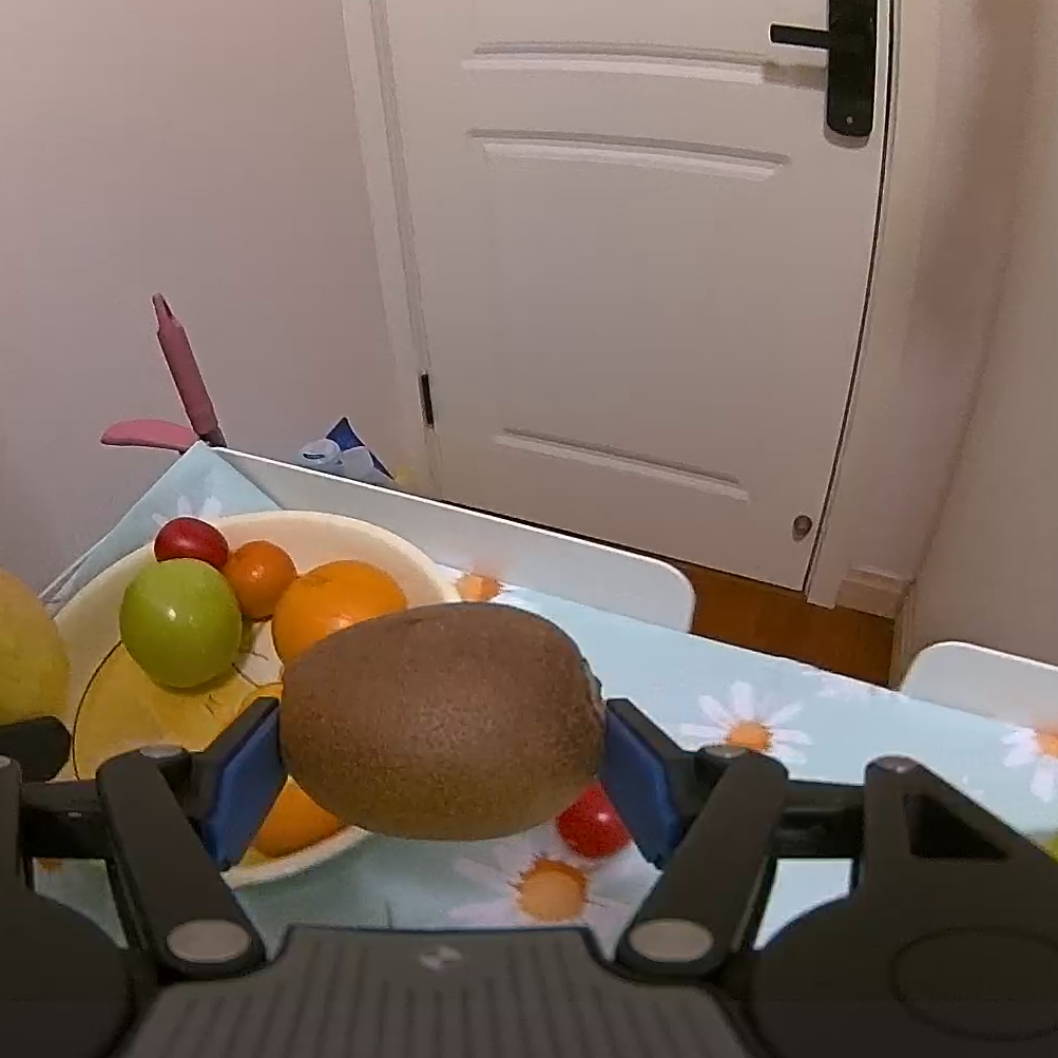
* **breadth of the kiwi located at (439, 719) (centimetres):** 5.6
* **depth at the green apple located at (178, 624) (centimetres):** 32.4
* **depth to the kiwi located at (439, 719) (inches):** 4.8
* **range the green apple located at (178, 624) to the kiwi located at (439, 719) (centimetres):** 23.1
